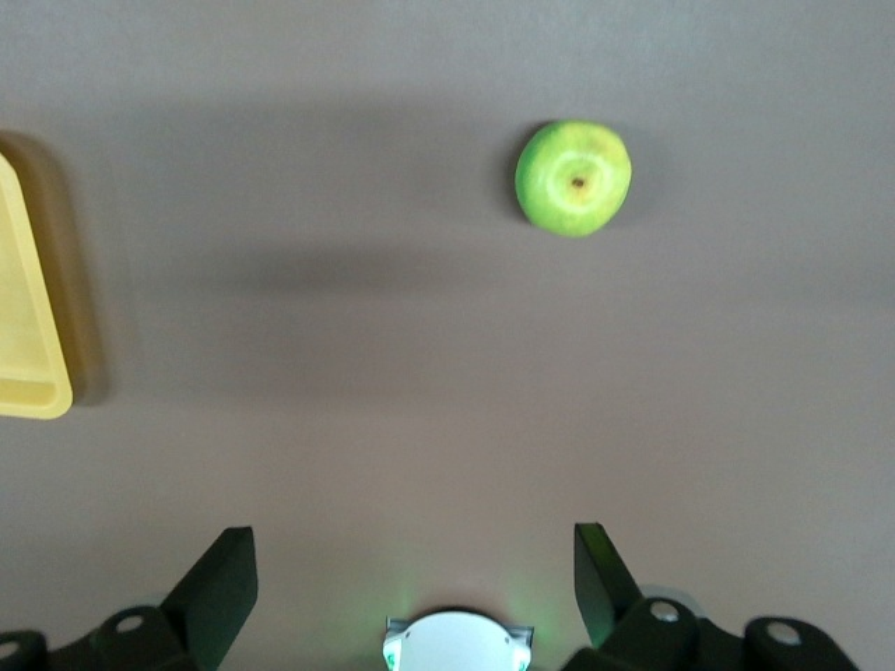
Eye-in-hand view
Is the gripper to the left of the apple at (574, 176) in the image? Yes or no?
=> yes
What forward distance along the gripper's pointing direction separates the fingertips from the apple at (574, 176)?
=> 8.5 in
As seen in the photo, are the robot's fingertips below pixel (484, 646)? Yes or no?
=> no
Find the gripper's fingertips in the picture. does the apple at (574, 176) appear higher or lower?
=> higher
